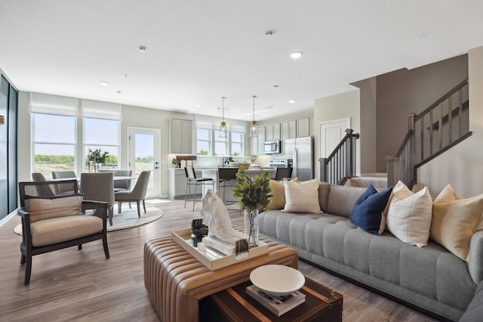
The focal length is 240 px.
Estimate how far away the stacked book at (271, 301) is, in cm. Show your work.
Edges: (245, 292), (305, 300)
Real size ~ 30.9 cm
Apparent size = sqrt((305 - 245)**2 + (300 - 292)**2) = 61 px
Distance = focal length * real size / apparent size = 240 * 30.9 / 61 = 121.6 cm
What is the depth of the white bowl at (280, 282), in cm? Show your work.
Edges: (249, 279), (305, 279)
Real size ~ 31.4 cm
Apparent size = 305 - 249 = 56 px
Distance = focal length * real size / apparent size = 240 * 31.4 / 56 = 134.6 cm
